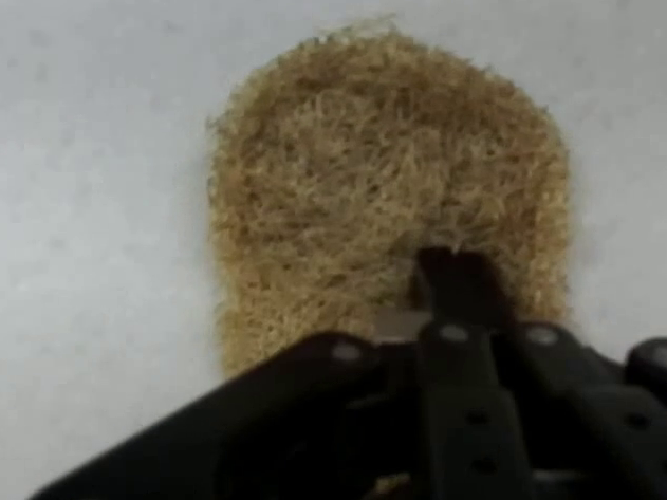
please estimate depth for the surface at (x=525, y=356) 12.4 centimetres
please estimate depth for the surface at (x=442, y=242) 17.0 centimetres
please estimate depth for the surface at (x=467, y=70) 16.6 centimetres
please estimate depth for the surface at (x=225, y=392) 11.0 centimetres
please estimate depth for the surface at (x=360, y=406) 12.0 centimetres
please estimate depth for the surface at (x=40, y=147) 17.8 centimetres
